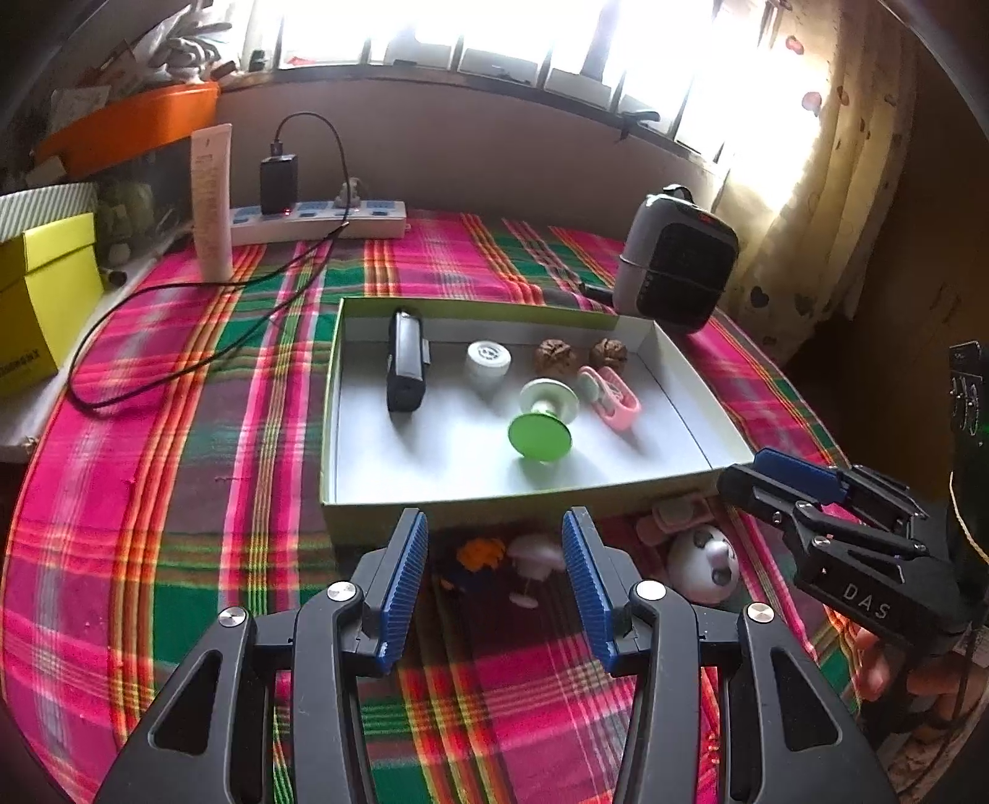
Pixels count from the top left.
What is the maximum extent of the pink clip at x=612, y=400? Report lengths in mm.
50
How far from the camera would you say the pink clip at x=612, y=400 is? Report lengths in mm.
233
